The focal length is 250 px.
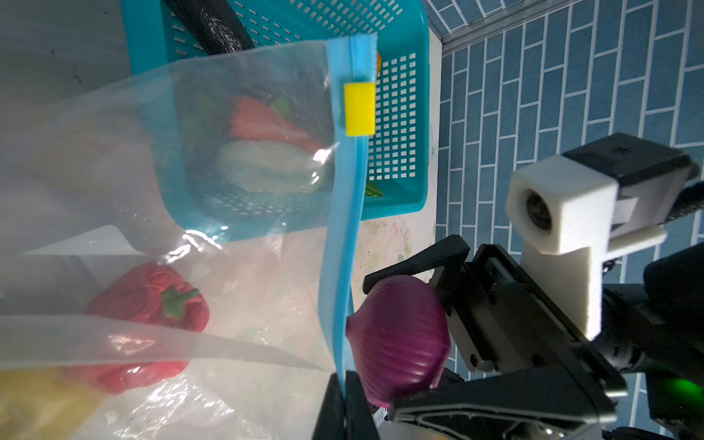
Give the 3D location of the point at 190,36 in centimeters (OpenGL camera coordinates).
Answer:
(-13.7, 17.1, -22.1)

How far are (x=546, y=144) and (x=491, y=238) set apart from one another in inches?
9.62

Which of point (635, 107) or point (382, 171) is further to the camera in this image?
point (635, 107)

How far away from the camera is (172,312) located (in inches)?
7.46

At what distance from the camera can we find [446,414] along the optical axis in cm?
10.7

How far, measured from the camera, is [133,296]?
6.80 inches

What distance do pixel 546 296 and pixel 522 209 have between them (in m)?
0.055

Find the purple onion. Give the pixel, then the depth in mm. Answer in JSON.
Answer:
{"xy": [398, 334], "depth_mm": 122}

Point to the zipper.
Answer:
[343, 228]

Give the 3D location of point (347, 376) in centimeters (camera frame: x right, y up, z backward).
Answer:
(0.2, -4.6, -8.8)

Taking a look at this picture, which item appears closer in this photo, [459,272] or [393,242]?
[459,272]

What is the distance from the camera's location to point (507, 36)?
0.620 metres

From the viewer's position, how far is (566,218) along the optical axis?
0.088 meters

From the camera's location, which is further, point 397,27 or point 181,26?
point 397,27

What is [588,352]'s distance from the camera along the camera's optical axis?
11.2cm

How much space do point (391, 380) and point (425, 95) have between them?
1.250 ft

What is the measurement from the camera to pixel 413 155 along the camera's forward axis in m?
0.387

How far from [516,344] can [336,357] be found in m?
0.110

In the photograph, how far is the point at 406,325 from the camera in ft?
0.404
